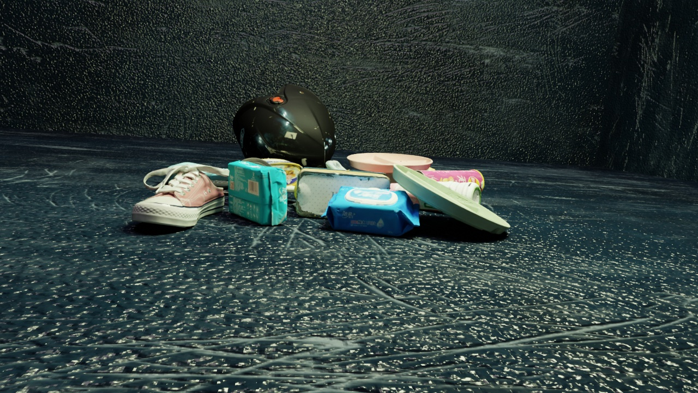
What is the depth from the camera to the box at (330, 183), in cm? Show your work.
Edges: (295, 189), (388, 189)
Real span across the view ~ 17.0 cm
Apparent span = 388 - 295 = 93 px
Focal length ~ 500 px
Depth = focal length * real span / apparent span = 500 * 17.0 / 93 = 91.4 cm
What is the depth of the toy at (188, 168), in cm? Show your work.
Edges: (159, 169), (228, 169)
Real span across the view ~ 15.9 cm
Apparent span = 228 - 159 = 69 px
Depth = focal length * real span / apparent span = 500 * 15.9 / 69 = 115.2 cm
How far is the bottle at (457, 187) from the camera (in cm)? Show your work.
Edges: (390, 189), (479, 187)
Real span across the view ~ 19.1 cm
Apparent span = sqrt((479 - 390)**2 + (189 - 187)**2) = 89 px
Depth = focal length * real span / apparent span = 500 * 19.1 / 89 = 107.3 cm
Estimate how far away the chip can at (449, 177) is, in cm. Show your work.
Edges: (419, 171), (484, 185)
Real span across the view ~ 16.9 cm
Apparent span = sqrt((484 - 419)**2 + (185 - 171)**2) = 66 px
Depth = focal length * real span / apparent span = 500 * 16.9 / 66 = 128.0 cm
